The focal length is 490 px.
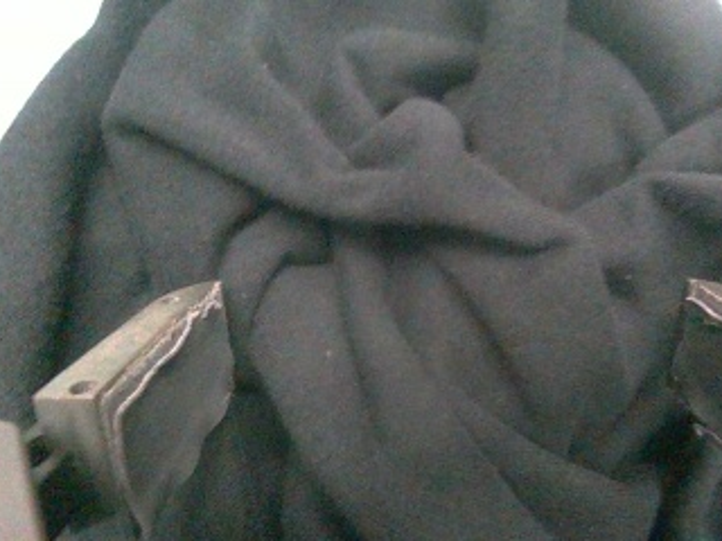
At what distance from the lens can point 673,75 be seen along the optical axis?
12.8 centimetres

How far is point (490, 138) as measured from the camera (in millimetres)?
122

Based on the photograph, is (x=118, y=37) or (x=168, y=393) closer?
(x=168, y=393)

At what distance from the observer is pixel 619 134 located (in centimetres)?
12.5

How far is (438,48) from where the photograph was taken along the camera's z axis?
137 mm

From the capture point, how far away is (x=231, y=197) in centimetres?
11.3

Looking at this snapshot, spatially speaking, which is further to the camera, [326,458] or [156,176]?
[156,176]

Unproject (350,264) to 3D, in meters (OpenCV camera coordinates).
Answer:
(-0.002, -0.001, 0.107)

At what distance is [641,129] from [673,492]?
0.09 meters

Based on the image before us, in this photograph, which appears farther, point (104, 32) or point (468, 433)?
point (104, 32)

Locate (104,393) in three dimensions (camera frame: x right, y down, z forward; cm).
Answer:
(-3.2, 1.6, 6.4)

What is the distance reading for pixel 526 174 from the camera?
4.67 inches

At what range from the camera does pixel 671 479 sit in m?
0.10

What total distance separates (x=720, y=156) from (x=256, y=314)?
109 millimetres

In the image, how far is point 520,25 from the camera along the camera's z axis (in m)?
0.12

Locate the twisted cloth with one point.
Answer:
(418,226)

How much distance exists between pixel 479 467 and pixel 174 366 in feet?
0.19
